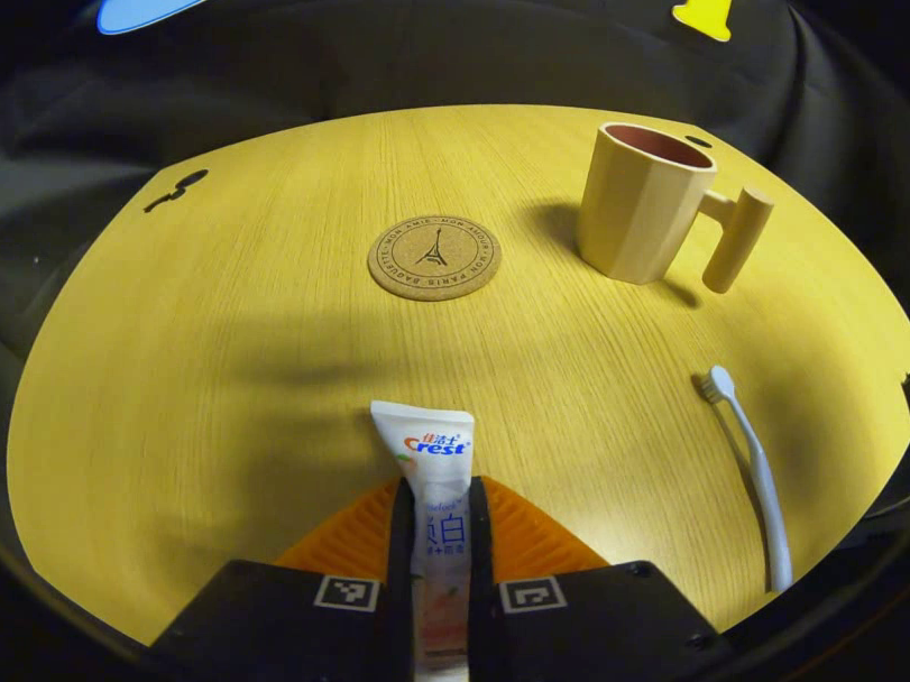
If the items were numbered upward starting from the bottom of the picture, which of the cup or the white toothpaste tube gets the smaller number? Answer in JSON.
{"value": "the white toothpaste tube"}
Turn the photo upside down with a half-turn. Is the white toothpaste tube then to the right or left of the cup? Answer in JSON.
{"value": "right"}
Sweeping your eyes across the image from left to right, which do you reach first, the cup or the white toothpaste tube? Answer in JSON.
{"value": "the white toothpaste tube"}
